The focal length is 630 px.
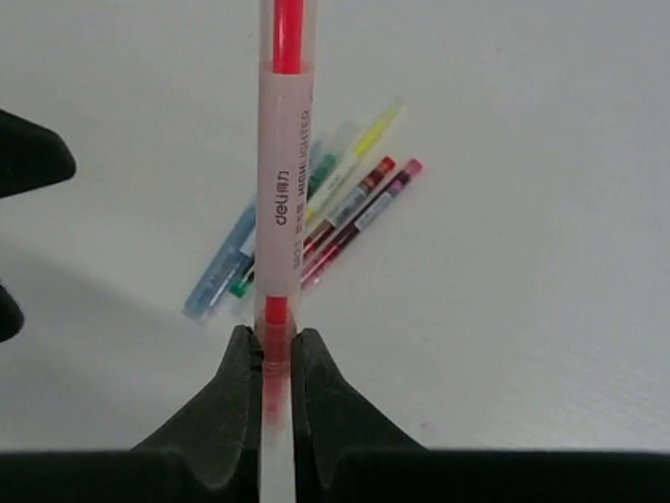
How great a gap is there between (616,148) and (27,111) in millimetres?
439

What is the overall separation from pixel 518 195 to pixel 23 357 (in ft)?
1.115

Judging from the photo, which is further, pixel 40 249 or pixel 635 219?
pixel 40 249

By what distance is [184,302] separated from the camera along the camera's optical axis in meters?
0.401

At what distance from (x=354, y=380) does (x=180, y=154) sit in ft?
0.682

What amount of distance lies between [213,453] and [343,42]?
419mm

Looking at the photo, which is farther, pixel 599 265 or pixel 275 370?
pixel 599 265

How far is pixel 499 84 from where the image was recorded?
0.416 meters

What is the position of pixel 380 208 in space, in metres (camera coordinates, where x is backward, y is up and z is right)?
(-0.394, 0.027, 0.028)

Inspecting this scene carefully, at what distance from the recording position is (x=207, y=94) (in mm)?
463

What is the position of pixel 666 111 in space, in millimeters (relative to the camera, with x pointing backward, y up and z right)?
(-387, 84, 198)

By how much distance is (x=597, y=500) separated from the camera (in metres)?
0.034

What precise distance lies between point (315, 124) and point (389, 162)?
64mm

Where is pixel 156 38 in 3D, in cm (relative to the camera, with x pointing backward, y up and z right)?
(-49.6, 17.3, -14.5)

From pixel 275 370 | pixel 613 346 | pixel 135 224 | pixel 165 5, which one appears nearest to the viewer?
pixel 275 370

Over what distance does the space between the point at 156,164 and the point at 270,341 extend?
34.3cm

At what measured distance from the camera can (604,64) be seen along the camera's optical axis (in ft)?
1.337

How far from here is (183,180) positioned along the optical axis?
1.434ft

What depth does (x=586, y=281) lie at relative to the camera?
35.8 cm

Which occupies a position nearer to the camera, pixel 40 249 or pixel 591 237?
pixel 591 237

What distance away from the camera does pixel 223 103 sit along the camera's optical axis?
0.456m

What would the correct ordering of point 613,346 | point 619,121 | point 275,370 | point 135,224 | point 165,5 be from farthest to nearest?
point 165,5, point 135,224, point 619,121, point 613,346, point 275,370

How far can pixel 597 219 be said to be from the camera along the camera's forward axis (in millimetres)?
370
